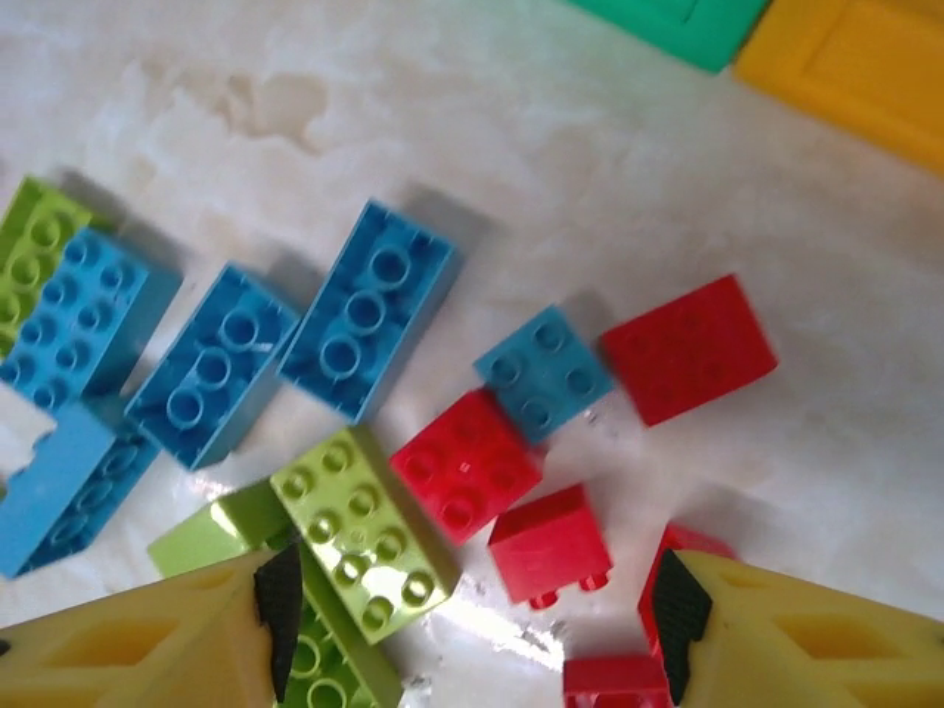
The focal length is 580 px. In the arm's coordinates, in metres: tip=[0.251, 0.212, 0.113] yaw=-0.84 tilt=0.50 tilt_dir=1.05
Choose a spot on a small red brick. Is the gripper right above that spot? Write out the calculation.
Small red brick: at (547, 542)
Going straight down, the gripper lands at: (514, 494)
Gap right in the picture ~ 0.009 m
Gap up in the picture ~ -0.014 m
Picture right, in the arm's axes = (cos(yaw), sin(yaw)) = (cos(-0.84), sin(-0.84)) = (0.667, -0.745)
Picture up, in the arm's axes = (-sin(yaw), cos(yaw)) = (0.745, 0.667)
Move = gap right * picture right + gap up * picture up = 0.009 * (0.667, -0.745) + (-0.014) * (0.745, 0.667) = (-0.004, -0.016) m
Target = tip + move = (0.251, 0.212) + (-0.004, -0.016) = (0.247, 0.196) m
Distance to move = sqrt((-0.004)**2 + (-0.016)**2) = 0.016 m
Lined up (within 0.02 m)? 0.016 < 0.02, so yes
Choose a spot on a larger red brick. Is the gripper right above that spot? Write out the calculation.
Larger red brick: at (468, 462)
Going straight down, the gripper lands at: (514, 494)
Gap right in the picture ~ -0.012 m
Gap up in the picture ~ 0.009 m
Picture right, in the arm's axes = (cos(yaw), sin(yaw)) = (cos(-0.84), sin(-0.84)) = (0.667, -0.745)
Picture up, in the arm's axes = (-sin(yaw), cos(yaw)) = (0.745, 0.667)
Move = gap right * picture right + gap up * picture up = -0.012 * (0.667, -0.745) + 0.009 * (0.745, 0.667) = (-0.001, 0.015) m
Target = tip + move = (0.251, 0.212) + (-0.001, 0.015) = (0.250, 0.227) m
Distance to move = sqrt((-0.001)**2 + 0.015**2) = 0.015 m
Lined up (within 0.02 m)? 0.015 < 0.02, so yes
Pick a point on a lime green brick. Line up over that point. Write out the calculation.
Lime green brick: at (359, 534)
Going straight down, the gripper lands at: (514, 494)
Gap right in the picture ~ -0.051 m
Gap up in the picture ~ -0.018 m
Picture right, in the arm's axes = (cos(yaw), sin(yaw)) = (cos(-0.84), sin(-0.84)) = (0.667, -0.745)
Picture up, in the arm's axes = (-sin(yaw), cos(yaw)) = (0.745, 0.667)
Move = gap right * picture right + gap up * picture up = -0.051 * (0.667, -0.745) + (-0.018) * (0.745, 0.667) = (-0.047, 0.026) m
Target = tip + move = (0.251, 0.212) + (-0.047, 0.026) = (0.204, 0.238) m
Distance to move = sqrt((-0.047)**2 + 0.026**2) = 0.054 m
Lined up before the move (within 0.02 m)? 0.054 >= 0.02, so no
